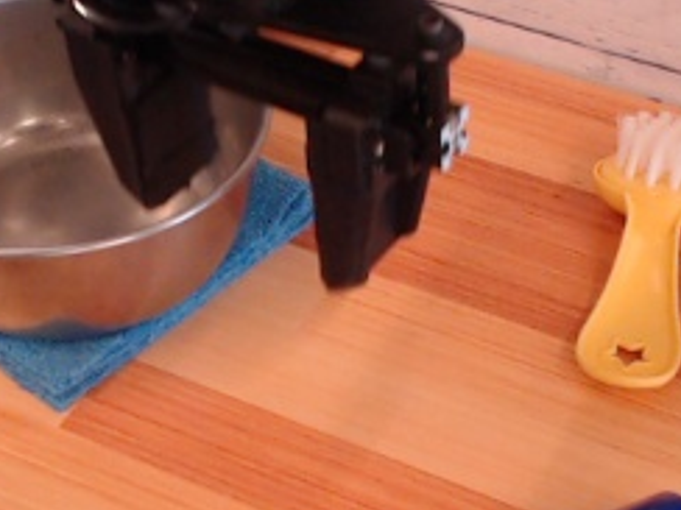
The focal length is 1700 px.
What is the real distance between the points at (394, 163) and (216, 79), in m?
0.046
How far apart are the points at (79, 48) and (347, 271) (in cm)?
7.5
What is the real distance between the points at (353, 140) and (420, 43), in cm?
2.4
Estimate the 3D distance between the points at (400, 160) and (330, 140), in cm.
1.7
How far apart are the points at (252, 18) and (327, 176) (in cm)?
3.5
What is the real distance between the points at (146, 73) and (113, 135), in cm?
1.6
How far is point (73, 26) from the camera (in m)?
0.358
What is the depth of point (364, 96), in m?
0.328
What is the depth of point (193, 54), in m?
0.355
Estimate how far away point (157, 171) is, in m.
0.386
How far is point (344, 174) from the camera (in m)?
0.334
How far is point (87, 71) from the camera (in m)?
0.364
